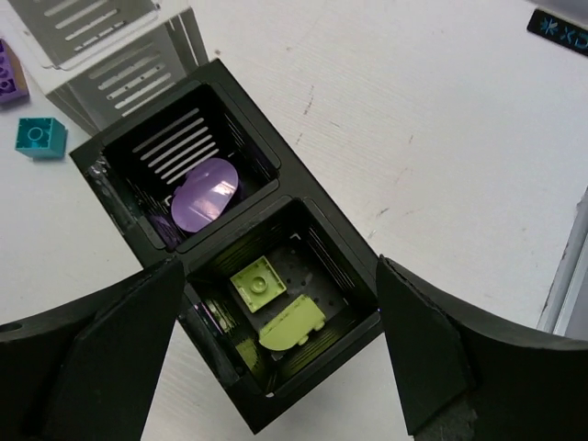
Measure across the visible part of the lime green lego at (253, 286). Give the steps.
Real span ≈ 3.3 cm
Edge pixels: (240, 296), (276, 272)
Span in pixels = √((276 − 240)² + (296 − 272)²) = 43 px
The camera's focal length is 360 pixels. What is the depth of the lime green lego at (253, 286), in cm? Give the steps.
Distance from the camera = focal length × real span ÷ span in pixels = 360 × 3.3 ÷ 43 = 27.6 cm
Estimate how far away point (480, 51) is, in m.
0.374
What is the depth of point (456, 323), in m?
0.082
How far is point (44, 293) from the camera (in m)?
0.317
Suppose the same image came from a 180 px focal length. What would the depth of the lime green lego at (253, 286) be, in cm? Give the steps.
Distance from the camera = focal length × real span ÷ span in pixels = 180 × 3.3 ÷ 43 = 13.8 cm
